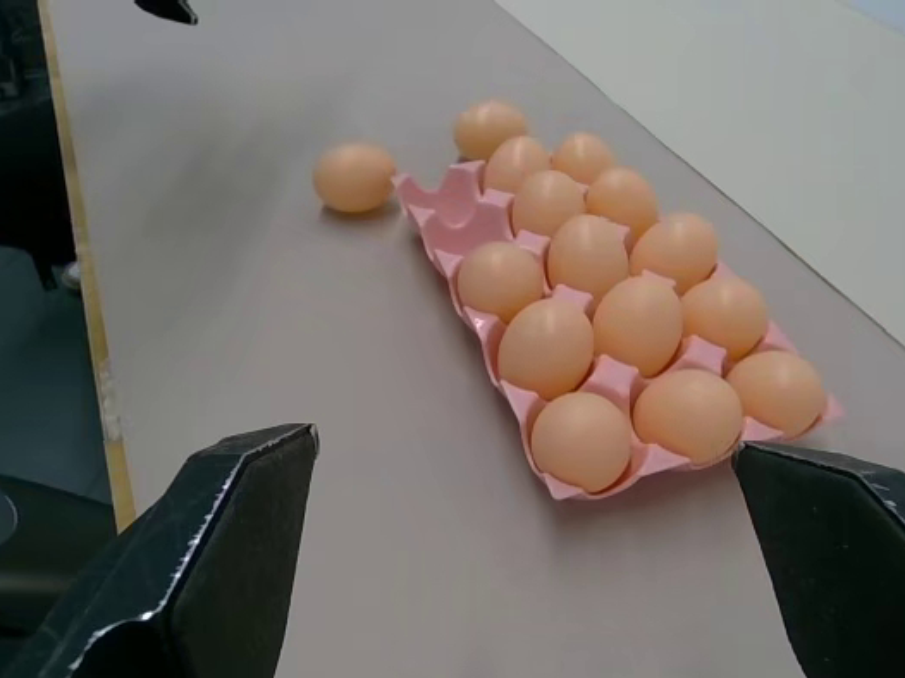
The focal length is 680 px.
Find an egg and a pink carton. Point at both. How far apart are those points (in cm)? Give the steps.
Egg: pixel (580, 443), depth ≈ 25.3 cm
Pink carton: pixel (453, 215), depth ≈ 39.5 cm
Difference in the image plane ≈ 13.6 cm
Depth difference = 39.5 - 25.3 = 14.2 cm
Total distance = sqrt(difference in the image plane^2 + depth difference^2) = sqrt(13.6^2 + 14.2^2) = 19.7 cm
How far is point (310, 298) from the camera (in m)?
0.358
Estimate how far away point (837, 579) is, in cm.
7.7
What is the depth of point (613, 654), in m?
0.234
